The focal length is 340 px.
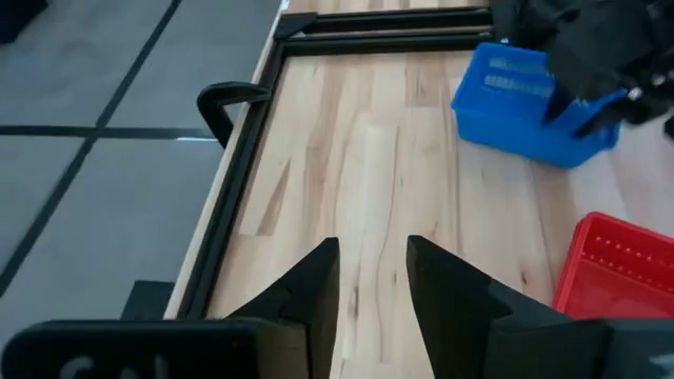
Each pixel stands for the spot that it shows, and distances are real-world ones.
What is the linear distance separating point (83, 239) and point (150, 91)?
0.861m

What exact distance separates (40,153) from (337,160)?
6.502 ft

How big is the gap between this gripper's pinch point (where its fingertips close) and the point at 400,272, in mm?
237

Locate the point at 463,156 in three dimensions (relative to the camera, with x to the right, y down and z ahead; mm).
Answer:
(143, -43, 394)

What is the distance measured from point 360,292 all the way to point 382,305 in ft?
0.081

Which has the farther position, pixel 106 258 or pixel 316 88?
pixel 106 258

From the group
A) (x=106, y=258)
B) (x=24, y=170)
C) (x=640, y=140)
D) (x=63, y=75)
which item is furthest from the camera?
(x=63, y=75)

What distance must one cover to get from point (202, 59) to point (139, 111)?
45.0cm

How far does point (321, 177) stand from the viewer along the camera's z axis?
0.406m

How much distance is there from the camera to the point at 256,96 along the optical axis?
1.492 ft

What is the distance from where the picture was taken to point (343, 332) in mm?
312

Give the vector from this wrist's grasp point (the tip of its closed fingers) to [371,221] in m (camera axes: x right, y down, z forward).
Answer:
(0.023, 0.011, 0.258)

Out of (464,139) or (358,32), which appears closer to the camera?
(464,139)

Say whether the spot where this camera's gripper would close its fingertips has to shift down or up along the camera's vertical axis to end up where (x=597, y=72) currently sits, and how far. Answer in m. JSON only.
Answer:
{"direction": "up", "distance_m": 0.106}

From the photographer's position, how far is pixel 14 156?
1708 millimetres

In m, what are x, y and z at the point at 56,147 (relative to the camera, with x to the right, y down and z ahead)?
(-1.429, -0.229, 1.698)

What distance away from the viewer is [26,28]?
2383 mm

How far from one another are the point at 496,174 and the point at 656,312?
17.7cm

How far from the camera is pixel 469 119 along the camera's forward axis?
0.375m

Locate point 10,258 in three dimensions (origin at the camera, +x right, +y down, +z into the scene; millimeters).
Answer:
(-1363, 269, 1395)

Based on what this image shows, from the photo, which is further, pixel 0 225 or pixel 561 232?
pixel 0 225

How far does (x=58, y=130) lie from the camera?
5.802 feet

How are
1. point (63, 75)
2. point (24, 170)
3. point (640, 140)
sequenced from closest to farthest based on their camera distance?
point (640, 140) < point (24, 170) < point (63, 75)

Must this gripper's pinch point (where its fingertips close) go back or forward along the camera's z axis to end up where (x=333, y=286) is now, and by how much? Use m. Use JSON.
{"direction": "back", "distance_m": 0.024}

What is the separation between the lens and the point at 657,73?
24.8cm

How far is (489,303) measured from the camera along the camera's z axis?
0.063 meters

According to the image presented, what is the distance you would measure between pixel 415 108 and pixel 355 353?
0.984 ft
